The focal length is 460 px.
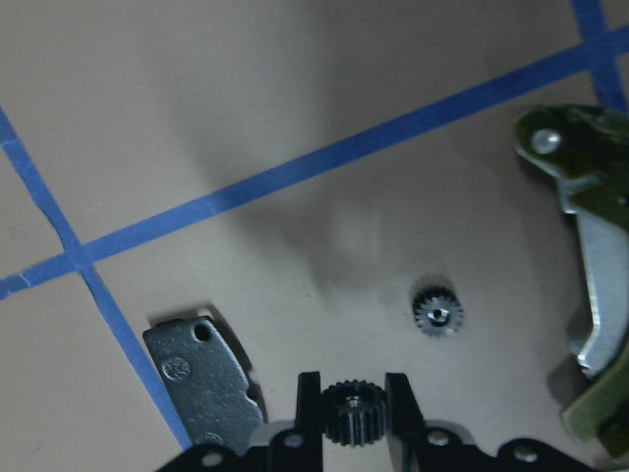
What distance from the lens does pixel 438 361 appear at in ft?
0.725

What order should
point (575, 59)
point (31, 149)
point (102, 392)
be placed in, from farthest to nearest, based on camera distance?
point (102, 392), point (31, 149), point (575, 59)

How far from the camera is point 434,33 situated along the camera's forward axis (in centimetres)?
17.8

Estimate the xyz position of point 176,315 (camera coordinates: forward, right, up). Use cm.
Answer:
(22.2, -6.8, -3.8)

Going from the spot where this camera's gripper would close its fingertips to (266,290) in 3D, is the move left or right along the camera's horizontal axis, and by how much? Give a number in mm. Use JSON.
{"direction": "left", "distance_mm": 36}

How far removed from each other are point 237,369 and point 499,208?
0.141 m

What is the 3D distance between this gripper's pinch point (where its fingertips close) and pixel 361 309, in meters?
0.060

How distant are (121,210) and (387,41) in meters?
0.136

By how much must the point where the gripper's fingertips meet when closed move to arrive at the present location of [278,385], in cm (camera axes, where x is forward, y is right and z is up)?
(7.0, -3.2, -1.7)

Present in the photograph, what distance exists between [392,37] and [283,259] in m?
0.104

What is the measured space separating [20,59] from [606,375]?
11.19 inches

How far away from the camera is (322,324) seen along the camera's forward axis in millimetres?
219

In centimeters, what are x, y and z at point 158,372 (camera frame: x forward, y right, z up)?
(22.1, -7.7, -6.5)

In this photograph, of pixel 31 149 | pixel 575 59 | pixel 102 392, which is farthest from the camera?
pixel 102 392

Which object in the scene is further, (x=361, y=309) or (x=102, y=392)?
(x=102, y=392)

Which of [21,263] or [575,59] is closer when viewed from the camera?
[575,59]

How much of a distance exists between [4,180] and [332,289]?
15.7 centimetres

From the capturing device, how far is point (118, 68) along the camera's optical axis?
18.7cm

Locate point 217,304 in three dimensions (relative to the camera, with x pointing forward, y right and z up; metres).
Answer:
(0.219, -0.048, -0.032)

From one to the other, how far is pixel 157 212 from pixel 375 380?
0.132 meters

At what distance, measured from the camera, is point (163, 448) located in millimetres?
247

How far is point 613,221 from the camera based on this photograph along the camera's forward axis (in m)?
0.178

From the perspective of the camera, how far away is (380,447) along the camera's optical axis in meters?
0.110

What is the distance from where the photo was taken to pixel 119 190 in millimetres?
204

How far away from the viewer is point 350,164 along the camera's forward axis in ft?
0.638

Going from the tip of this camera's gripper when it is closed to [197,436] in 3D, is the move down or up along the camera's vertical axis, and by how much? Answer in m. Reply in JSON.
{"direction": "down", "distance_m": 0.043}

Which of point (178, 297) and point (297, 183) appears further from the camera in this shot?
point (178, 297)
